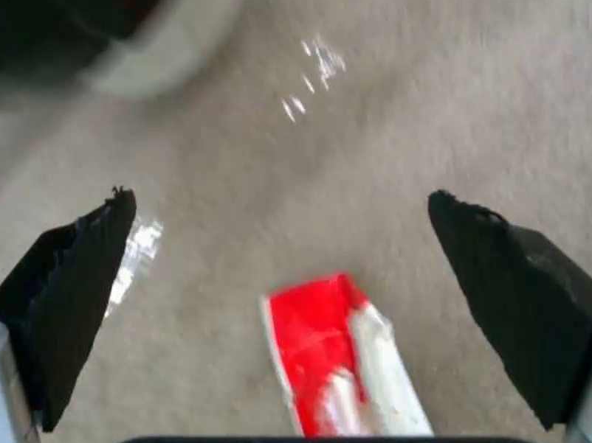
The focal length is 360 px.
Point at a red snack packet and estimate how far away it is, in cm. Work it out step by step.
Pixel: (334, 354)
Opposite edges: (281, 388), (397, 348)
Size in the image = sqrt((397 - 281)**2 + (388 - 348)**2) = 123 px
Real size ~ 8.6 cm
Distance = focal length * real size / size in the image = 360 * 8.6 / 123 = 25.2 cm
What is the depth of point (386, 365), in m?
0.23
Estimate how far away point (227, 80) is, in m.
0.37
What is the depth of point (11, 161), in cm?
41.5
